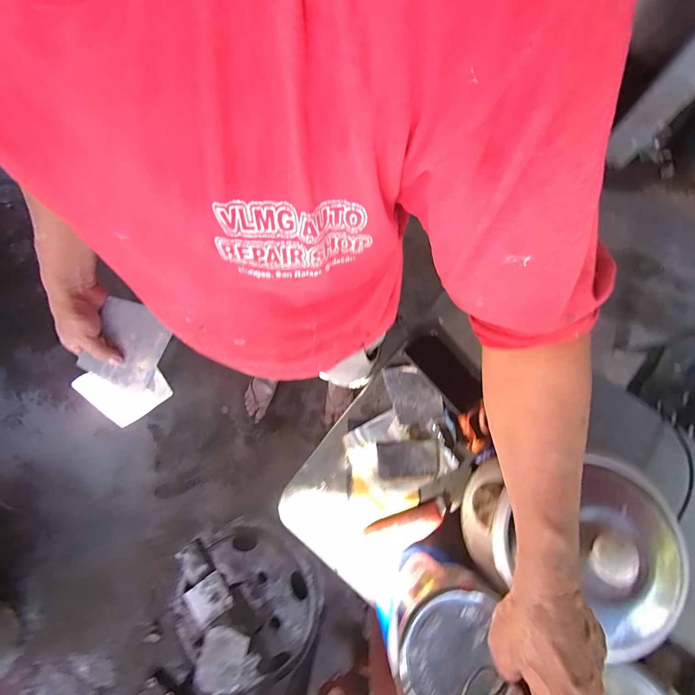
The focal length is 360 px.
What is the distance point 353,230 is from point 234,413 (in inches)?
51.37

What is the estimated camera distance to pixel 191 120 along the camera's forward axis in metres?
0.169

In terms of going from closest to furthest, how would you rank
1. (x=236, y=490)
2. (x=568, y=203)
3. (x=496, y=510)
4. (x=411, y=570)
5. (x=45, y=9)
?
1. (x=45, y=9)
2. (x=568, y=203)
3. (x=496, y=510)
4. (x=411, y=570)
5. (x=236, y=490)

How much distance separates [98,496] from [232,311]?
1493 mm

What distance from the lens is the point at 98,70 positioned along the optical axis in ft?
0.505

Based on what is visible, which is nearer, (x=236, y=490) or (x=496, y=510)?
(x=496, y=510)

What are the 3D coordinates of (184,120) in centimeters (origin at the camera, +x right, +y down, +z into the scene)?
(-7.6, -10.6, 16.9)

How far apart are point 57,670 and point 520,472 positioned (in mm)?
2020

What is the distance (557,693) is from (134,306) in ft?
2.117

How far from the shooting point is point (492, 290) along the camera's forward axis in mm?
252

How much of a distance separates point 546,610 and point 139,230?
0.429 meters

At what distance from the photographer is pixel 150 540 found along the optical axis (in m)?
1.395

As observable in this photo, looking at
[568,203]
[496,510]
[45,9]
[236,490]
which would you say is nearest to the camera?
[45,9]

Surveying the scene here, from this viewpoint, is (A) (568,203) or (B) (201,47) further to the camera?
(A) (568,203)

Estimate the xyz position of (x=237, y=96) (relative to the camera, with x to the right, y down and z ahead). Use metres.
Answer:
(-0.049, -0.111, 0.160)

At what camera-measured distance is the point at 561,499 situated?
298mm

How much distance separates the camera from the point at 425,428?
2.276ft

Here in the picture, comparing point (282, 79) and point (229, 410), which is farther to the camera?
point (229, 410)

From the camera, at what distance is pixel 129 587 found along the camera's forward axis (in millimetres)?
1381

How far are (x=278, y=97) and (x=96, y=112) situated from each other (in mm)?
90

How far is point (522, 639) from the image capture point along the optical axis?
0.302 metres

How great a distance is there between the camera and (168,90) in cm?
15.8

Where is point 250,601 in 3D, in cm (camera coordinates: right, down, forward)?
(-29.9, 78.3, 111.6)
